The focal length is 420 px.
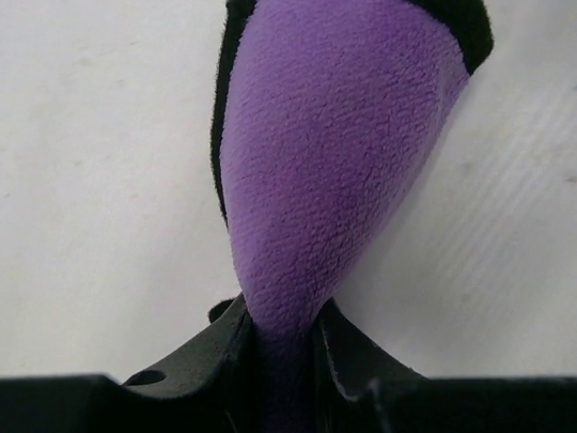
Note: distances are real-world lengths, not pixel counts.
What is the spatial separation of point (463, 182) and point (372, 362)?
0.312 ft

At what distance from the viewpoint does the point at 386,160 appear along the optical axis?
0.10 metres

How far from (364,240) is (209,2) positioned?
11.7 centimetres

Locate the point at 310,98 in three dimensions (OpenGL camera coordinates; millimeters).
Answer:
(5, 26, -93)

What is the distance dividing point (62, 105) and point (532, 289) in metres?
0.21

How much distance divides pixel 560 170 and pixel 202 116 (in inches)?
5.35

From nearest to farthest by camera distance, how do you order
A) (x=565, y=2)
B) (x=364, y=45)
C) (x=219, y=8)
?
1. (x=364, y=45)
2. (x=565, y=2)
3. (x=219, y=8)

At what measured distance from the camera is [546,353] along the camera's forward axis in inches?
5.97

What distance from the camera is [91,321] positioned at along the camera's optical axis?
0.674 ft

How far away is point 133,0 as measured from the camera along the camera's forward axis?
0.558ft

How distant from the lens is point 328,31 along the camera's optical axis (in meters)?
0.09

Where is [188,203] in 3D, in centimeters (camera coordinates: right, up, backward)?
(-4.2, 0.5, -18.0)

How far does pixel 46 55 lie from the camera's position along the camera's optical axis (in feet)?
0.61

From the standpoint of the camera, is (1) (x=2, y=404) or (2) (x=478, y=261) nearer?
(1) (x=2, y=404)

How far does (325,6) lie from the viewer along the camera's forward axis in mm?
92

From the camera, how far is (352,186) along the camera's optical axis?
0.315ft

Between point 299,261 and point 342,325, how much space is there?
19mm

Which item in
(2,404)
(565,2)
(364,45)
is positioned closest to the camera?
(2,404)

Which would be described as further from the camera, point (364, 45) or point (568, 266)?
point (568, 266)

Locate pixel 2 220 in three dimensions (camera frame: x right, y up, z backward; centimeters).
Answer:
(-13.9, -0.2, -20.8)

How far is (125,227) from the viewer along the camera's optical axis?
0.625 ft

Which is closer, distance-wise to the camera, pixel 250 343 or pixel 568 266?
pixel 250 343

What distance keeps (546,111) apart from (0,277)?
0.26 meters
